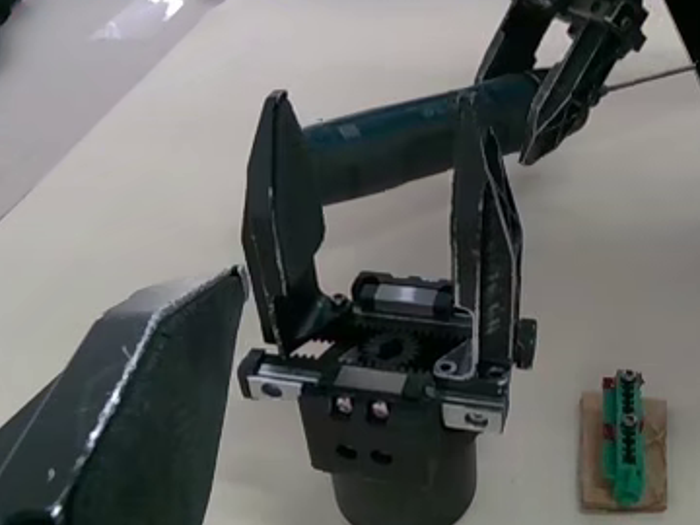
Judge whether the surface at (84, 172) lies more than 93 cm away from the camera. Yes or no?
no
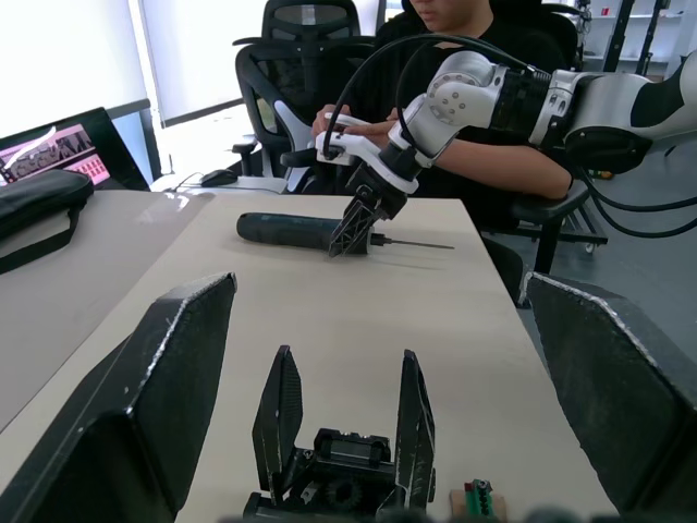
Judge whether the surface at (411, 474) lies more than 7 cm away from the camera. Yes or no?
yes
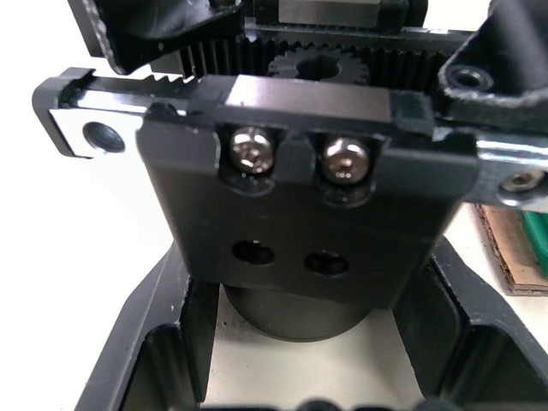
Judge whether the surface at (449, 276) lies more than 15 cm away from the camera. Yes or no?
no
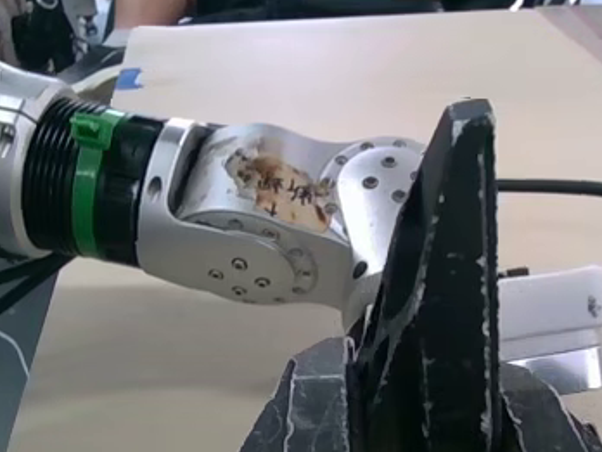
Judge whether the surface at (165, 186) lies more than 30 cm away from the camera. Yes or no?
no
